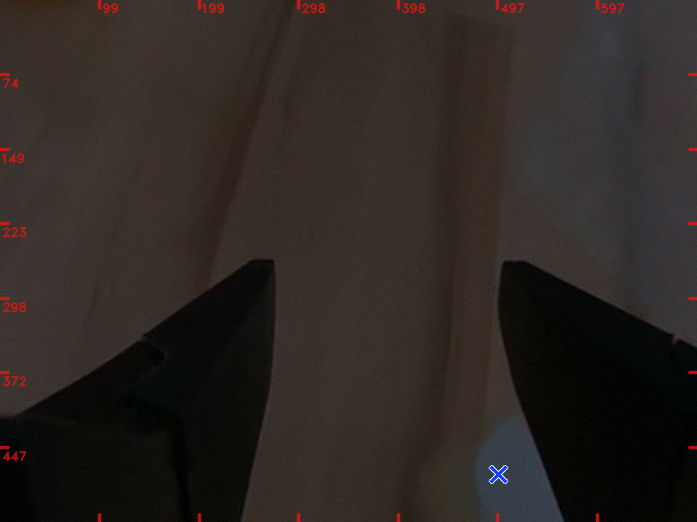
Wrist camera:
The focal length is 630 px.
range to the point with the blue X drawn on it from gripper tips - 110 millimeters
